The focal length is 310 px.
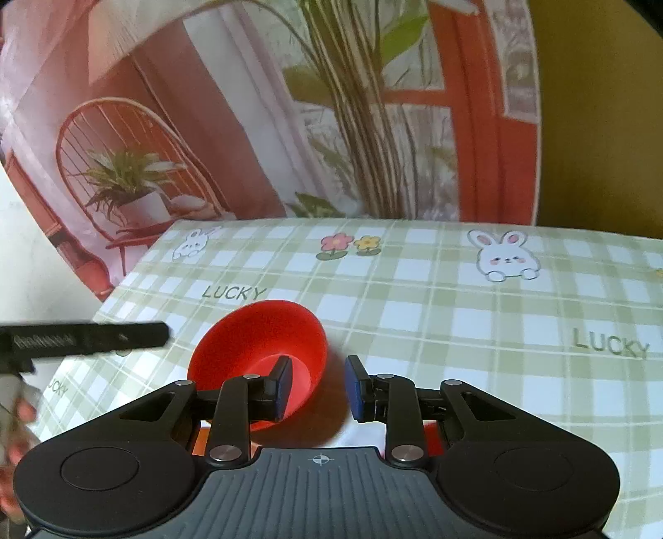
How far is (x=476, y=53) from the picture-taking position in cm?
22.3

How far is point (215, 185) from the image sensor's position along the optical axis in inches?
20.36

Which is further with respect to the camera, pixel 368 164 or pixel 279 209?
pixel 279 209

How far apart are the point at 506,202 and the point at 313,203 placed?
0.297 metres

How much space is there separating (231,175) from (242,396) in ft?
1.571

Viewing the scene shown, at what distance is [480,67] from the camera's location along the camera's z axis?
233 mm

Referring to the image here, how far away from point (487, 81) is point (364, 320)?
0.294 metres

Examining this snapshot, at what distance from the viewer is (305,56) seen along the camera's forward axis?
0.290m

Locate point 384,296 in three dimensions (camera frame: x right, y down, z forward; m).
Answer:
(0.066, 0.007, 0.303)

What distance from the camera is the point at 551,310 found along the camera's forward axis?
0.227 m

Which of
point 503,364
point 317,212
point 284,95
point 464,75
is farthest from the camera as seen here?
point 317,212

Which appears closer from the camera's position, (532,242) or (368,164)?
(532,242)

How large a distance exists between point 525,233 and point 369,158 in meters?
0.226

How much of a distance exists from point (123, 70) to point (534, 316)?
0.627 metres

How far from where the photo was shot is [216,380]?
0.837 ft

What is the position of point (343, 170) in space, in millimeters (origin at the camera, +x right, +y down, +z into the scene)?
(36, -169, 417)

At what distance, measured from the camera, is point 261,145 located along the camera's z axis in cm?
42.1

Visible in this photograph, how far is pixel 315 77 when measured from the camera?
1.023ft

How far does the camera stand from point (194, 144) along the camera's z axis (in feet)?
1.447

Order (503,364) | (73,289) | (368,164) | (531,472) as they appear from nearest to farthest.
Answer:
(531,472) < (503,364) < (368,164) < (73,289)

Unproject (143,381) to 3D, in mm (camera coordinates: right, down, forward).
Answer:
(-204, 108, 311)

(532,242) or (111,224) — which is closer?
(532,242)

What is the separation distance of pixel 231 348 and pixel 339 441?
127mm
